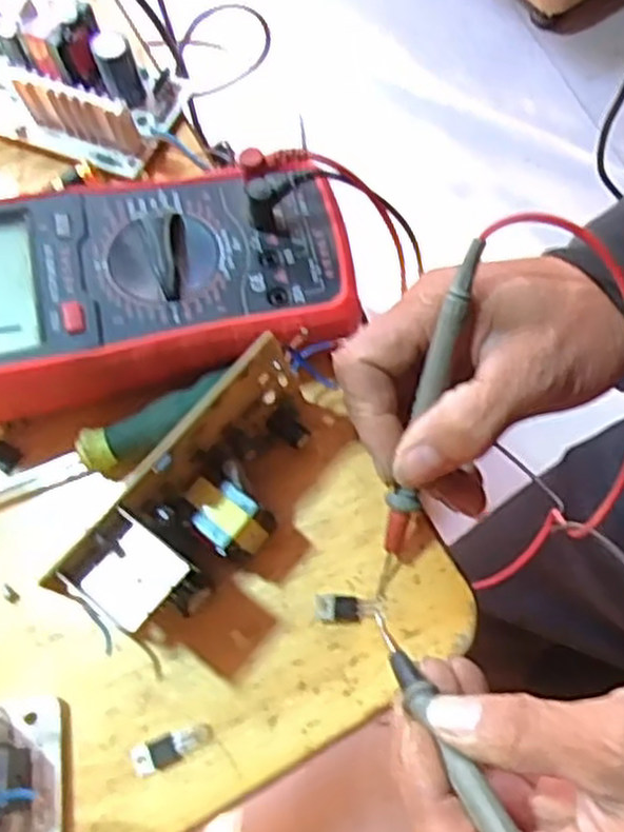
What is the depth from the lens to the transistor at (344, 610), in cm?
32.5
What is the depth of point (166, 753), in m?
0.305
